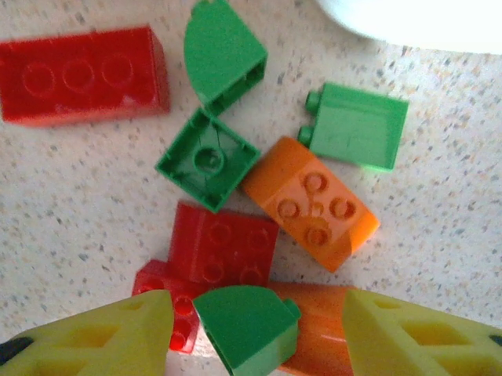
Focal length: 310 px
Guess how far the green rounded brick at (247, 324) is from the lens.

0.113 m

What left-right and up-down translation of the end effector aligns it with the green rounded brick at (247, 324), leaving depth alone?

left: 0.003 m; down: 0.022 m

